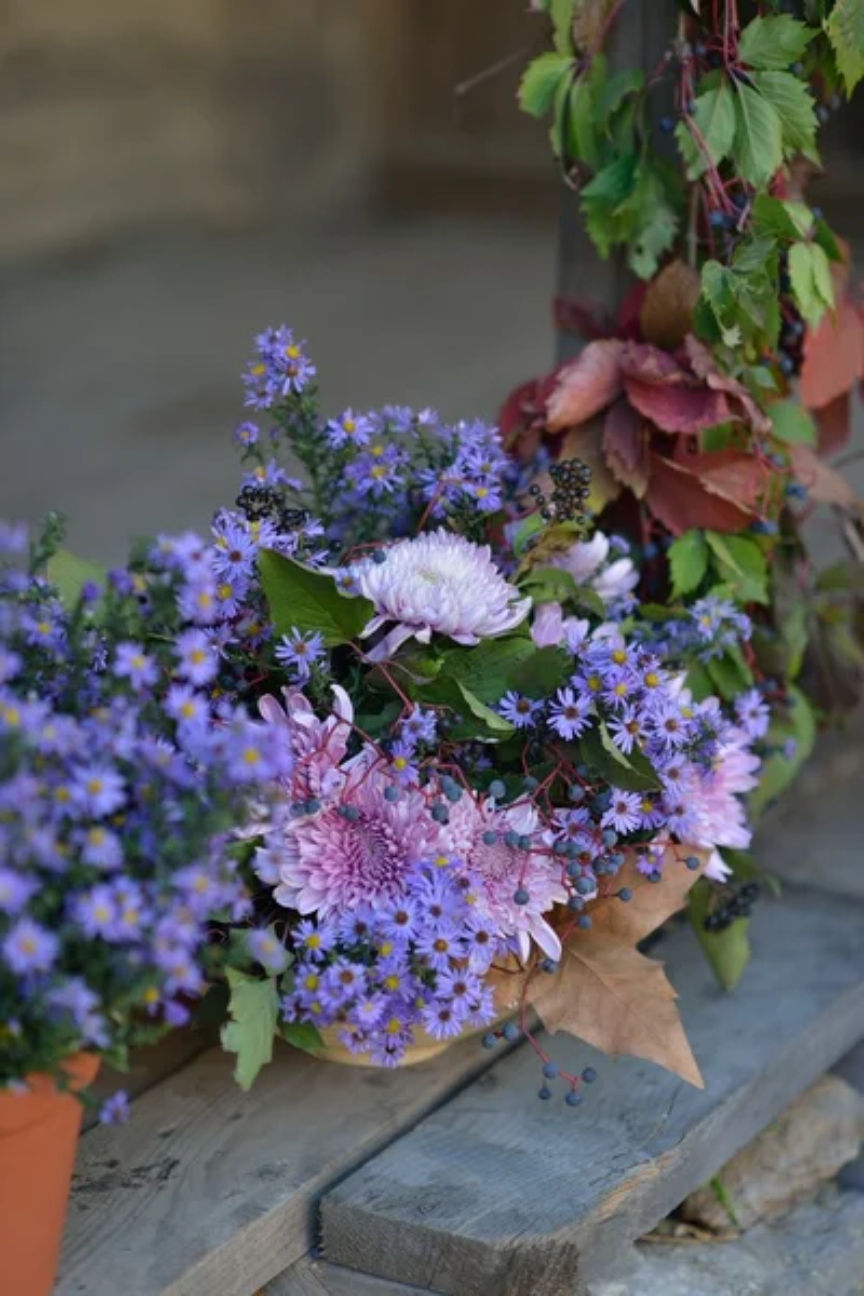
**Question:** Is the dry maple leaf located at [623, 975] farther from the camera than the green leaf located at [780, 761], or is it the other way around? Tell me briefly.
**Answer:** The green leaf is farther.

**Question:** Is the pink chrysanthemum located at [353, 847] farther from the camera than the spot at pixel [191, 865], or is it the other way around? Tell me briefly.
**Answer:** The pink chrysanthemum located at [353, 847] is farther.

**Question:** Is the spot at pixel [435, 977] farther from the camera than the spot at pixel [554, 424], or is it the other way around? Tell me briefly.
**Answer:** The spot at pixel [554, 424] is farther.

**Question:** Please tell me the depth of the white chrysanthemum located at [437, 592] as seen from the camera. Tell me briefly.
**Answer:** Roughly 1.39 meters from the viewpoint.

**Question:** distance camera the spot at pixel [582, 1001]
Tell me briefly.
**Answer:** Maybe 1.42 meters.

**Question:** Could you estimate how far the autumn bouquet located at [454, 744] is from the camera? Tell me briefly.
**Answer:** Its depth is about 1.43 meters.

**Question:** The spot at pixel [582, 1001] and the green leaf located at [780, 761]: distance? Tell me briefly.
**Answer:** Close to 0.36 meters.

